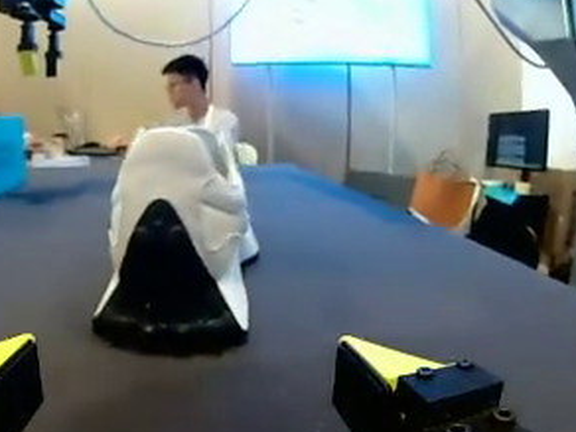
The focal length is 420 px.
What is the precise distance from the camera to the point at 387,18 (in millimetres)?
1865

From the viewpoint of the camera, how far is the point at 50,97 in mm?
2228

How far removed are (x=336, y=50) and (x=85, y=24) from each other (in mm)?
1545

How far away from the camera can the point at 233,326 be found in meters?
0.230

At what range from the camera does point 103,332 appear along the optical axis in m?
0.225

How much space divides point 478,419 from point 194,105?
6.915ft

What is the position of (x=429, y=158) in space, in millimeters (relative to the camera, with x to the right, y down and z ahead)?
(879, -330, 2455)

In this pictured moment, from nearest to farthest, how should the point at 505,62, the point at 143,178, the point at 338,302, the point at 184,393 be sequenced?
the point at 184,393, the point at 143,178, the point at 338,302, the point at 505,62

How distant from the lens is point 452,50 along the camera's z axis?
7.823ft

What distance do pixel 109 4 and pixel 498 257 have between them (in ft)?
8.402

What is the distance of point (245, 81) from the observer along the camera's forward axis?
2271 millimetres

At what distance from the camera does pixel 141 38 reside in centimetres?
223.6

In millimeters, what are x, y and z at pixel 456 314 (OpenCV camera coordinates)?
(127, 72, 285)

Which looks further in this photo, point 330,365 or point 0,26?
point 0,26

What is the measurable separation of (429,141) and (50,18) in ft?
7.480

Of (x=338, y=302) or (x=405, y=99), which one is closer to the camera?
(x=338, y=302)

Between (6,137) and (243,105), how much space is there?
1774mm

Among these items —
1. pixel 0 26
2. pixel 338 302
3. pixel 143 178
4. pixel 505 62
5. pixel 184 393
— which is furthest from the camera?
pixel 505 62

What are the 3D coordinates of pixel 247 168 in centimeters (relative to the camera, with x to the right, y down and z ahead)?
(-10.1, -11.9, 104.9)

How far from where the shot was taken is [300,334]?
25.6 cm

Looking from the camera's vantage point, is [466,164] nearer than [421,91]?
No

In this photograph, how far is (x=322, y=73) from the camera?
2320mm

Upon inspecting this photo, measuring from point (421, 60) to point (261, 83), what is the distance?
912 millimetres
